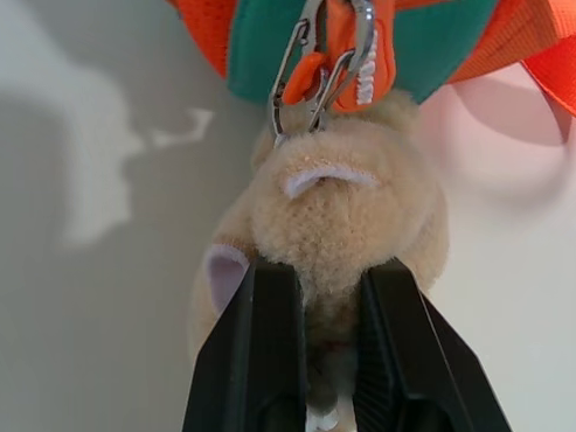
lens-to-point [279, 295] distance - 7.1 cm.
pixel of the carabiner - [307, 48]
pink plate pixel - Not in view.
